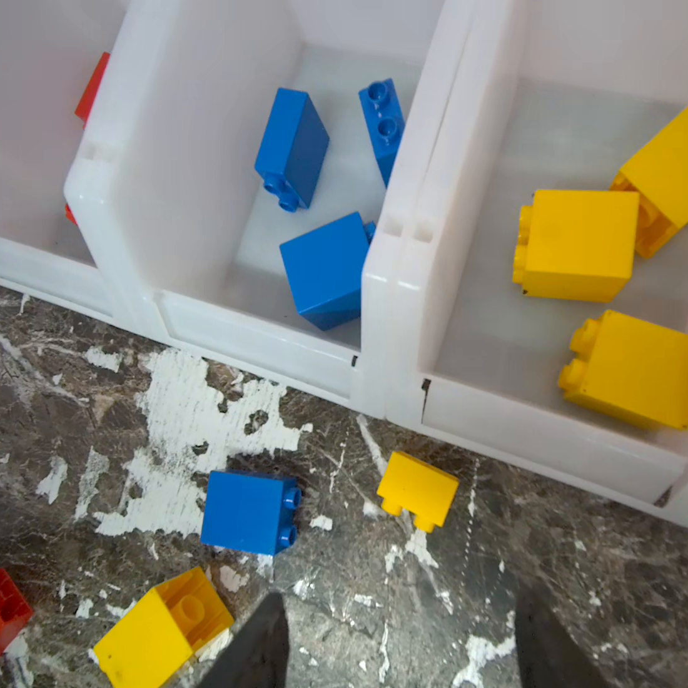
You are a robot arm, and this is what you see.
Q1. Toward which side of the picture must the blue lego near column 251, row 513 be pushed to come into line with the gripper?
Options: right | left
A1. right

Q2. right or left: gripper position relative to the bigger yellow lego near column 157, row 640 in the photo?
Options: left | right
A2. right

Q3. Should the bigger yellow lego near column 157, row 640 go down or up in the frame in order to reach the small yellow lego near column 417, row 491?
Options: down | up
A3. up

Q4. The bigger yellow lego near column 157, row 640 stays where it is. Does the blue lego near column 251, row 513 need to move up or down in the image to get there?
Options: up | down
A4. down

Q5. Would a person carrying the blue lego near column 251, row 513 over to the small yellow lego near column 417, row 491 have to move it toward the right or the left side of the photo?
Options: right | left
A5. right

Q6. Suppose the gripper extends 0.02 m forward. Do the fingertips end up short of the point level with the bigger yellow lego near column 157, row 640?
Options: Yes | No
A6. Yes

